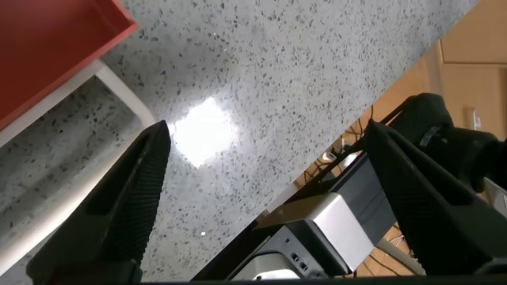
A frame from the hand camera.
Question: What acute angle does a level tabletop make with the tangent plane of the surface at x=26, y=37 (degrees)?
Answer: 1

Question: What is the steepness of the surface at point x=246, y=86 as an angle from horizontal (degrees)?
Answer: 0

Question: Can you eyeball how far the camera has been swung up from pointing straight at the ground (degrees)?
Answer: 33

